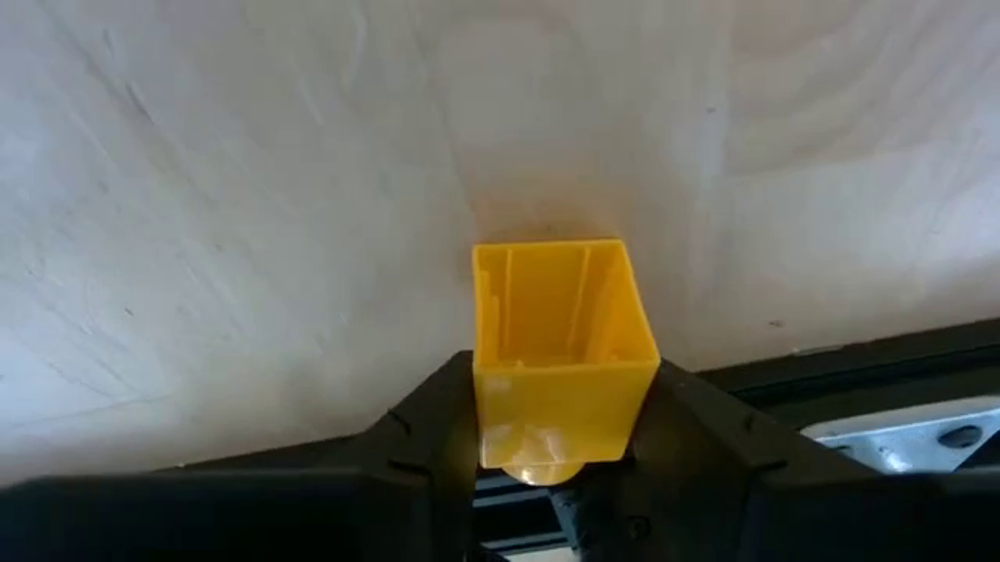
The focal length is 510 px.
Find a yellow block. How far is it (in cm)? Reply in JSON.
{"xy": [588, 327], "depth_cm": 11.0}
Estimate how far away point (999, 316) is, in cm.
13.6
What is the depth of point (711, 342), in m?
0.133
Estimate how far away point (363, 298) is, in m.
0.112
